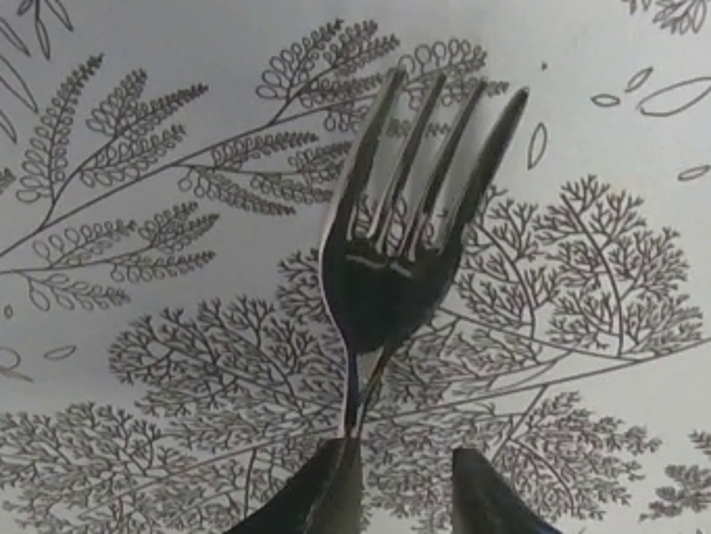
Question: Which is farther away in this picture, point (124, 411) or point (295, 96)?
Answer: point (124, 411)

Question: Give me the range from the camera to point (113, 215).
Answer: 13.3cm

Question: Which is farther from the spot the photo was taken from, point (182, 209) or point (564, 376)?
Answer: point (564, 376)

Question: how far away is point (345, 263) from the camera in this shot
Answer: 13.5cm

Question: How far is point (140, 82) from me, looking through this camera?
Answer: 11.8cm

